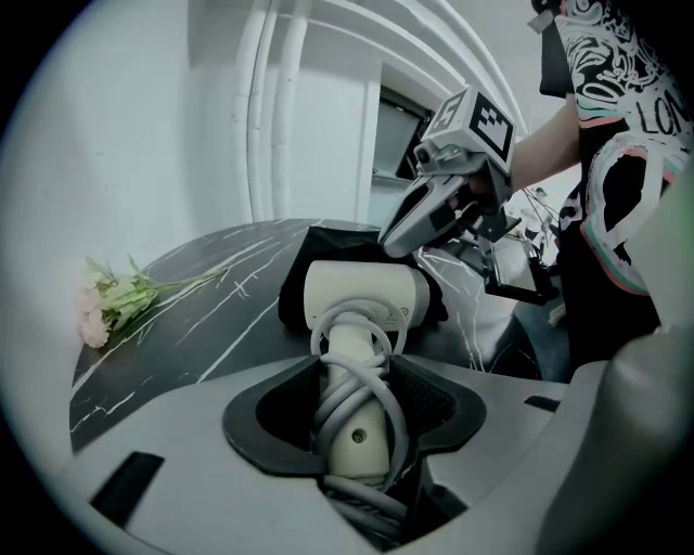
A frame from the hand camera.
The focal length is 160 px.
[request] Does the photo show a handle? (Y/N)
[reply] Y
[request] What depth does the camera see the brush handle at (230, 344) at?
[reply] I can't see the brush handle here.
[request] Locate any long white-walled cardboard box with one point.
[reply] I can't tell, because I don't see any long white-walled cardboard box.
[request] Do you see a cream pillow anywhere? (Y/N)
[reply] N
